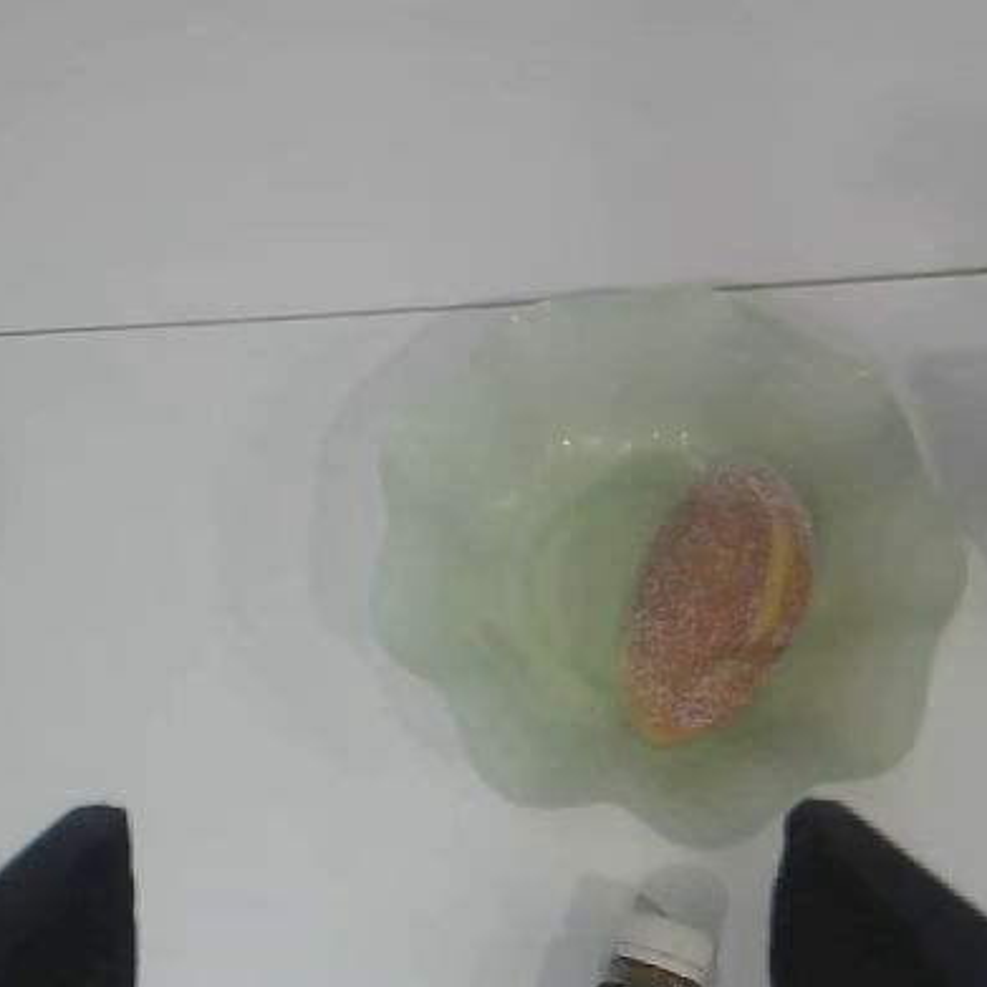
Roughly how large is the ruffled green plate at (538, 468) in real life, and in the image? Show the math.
Real size ≈ 21.2 cm
Opposite edges: (384, 490), (943, 625)
Size in pixels = sqrt((943 - 384)^2 + (625 - 490)^2) = 575 px
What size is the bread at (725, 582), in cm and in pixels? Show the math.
Real size ≈ 11.3 cm
Opposite edges: (648, 737), (779, 475)
Size in pixels = sqrt((779 - 648)^2 + (737 - 475)^2) = 293 px
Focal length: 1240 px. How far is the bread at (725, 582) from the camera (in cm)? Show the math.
Depth = focal length * real size / size in pixels = 1240 * 11.3 / 293 = 47.8 cm
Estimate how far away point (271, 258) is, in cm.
56.3
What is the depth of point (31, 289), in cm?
55.9
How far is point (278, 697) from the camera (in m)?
0.499
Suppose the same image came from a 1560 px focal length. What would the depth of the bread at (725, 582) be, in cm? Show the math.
Depth = focal length * real size / size in pixels = 1560 * 11.3 / 293 = 60.2 cm
